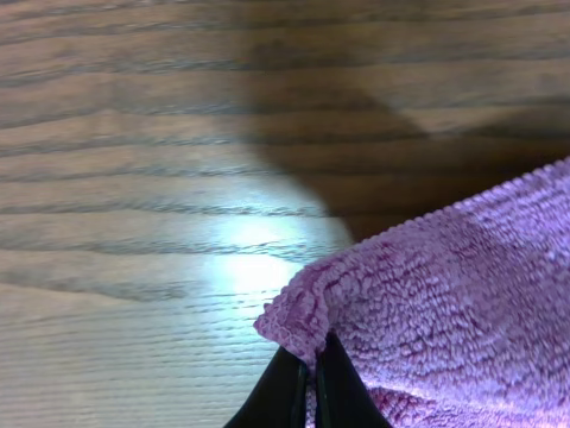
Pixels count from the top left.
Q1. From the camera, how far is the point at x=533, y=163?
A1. 11.2 centimeters.

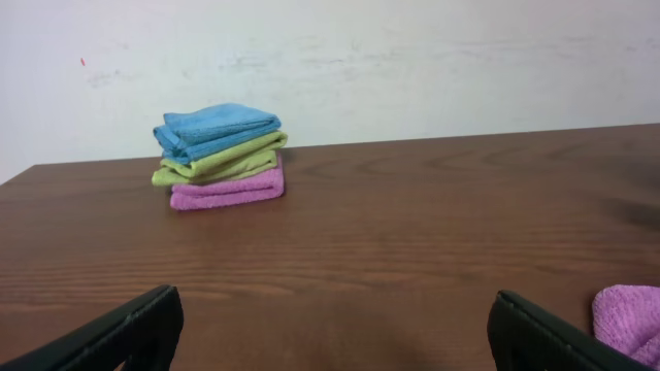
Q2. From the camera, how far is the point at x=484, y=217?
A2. 40.7 centimeters.

